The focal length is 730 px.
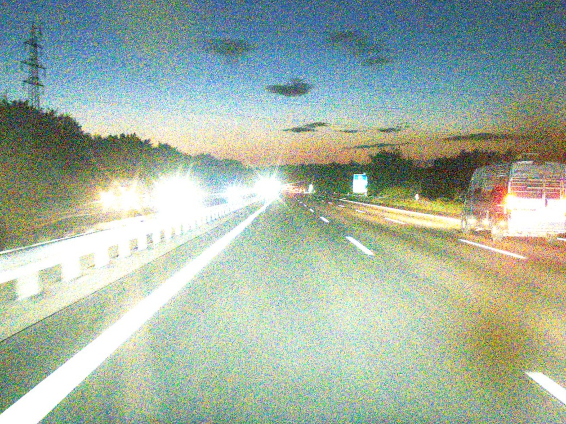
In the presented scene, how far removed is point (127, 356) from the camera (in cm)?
681

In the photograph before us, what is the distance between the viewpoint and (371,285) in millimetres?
11964

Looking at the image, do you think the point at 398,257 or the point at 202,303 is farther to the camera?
the point at 398,257

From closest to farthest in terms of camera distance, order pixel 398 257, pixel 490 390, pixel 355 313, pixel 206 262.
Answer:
pixel 490 390 → pixel 355 313 → pixel 206 262 → pixel 398 257

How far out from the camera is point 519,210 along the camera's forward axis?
2113 centimetres

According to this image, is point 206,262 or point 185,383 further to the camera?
point 206,262

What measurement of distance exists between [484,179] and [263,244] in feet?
30.3

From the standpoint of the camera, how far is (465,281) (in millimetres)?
12474

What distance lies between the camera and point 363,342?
24.3 ft

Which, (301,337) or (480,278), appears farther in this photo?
(480,278)

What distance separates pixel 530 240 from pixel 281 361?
18846 mm

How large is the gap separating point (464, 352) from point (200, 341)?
261 cm

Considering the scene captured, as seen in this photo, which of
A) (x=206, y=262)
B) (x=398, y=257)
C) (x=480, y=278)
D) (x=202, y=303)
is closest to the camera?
(x=202, y=303)

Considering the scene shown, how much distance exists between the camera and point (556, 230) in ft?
68.6

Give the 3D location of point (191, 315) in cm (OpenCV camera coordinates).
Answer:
(-111, 119, 884)

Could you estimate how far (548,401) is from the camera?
544 cm

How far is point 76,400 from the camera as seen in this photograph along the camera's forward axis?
17.9 ft

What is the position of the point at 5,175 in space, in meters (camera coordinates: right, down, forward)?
(-25.90, -3.29, 68.56)

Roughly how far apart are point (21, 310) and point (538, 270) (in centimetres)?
994

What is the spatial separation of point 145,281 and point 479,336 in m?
6.20

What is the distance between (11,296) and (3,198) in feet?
202

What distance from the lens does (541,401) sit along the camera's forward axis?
5.42 metres

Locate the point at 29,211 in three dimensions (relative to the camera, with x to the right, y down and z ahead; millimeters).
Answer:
(-21857, -46, 63433)
